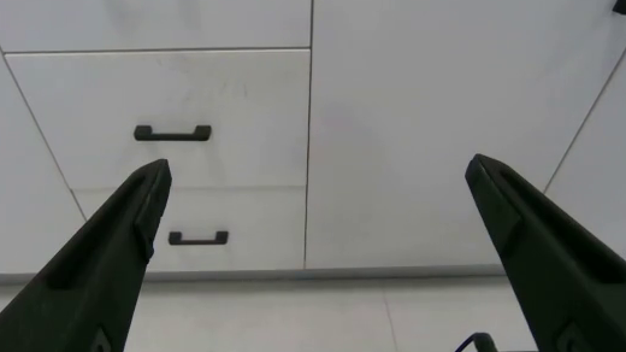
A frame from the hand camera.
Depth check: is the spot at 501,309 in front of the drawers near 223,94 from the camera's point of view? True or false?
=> False.
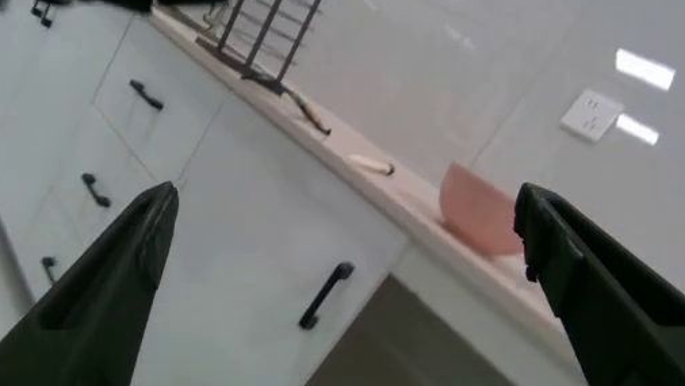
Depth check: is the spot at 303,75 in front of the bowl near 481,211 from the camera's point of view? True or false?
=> False.
